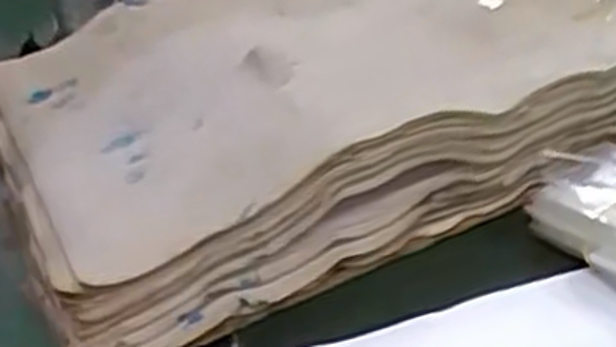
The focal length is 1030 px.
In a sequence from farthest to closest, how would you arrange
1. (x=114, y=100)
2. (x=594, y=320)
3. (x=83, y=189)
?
(x=114, y=100) > (x=83, y=189) > (x=594, y=320)

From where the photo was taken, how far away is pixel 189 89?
0.601 metres

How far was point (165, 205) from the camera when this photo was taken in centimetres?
53.6

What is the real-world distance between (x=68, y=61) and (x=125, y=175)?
0.407ft

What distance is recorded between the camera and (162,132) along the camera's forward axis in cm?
58.0

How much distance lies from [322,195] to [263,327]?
0.077 metres

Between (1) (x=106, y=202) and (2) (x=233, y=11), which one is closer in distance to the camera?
(1) (x=106, y=202)

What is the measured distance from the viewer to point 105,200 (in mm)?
546

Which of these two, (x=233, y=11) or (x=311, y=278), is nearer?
(x=311, y=278)

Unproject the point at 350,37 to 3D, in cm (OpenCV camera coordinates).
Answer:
(2.7, -8.3, 63.5)

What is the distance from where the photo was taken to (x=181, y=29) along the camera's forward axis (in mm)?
655

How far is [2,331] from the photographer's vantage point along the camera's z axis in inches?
67.96

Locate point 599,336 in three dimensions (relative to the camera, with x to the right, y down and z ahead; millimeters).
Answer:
(142, 79, 487)

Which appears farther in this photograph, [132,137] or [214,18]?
[214,18]

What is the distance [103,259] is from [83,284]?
21 millimetres

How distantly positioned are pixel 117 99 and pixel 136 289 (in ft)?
0.537

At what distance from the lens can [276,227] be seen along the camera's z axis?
1.701 ft

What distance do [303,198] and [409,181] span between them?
2.45 inches

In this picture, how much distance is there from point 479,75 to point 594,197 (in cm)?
10.2

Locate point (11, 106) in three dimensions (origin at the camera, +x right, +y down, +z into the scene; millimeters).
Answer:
(-174, -39, 637)

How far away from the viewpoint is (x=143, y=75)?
63.3 cm

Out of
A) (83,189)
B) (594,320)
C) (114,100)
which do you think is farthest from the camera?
(114,100)

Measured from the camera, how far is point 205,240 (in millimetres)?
502
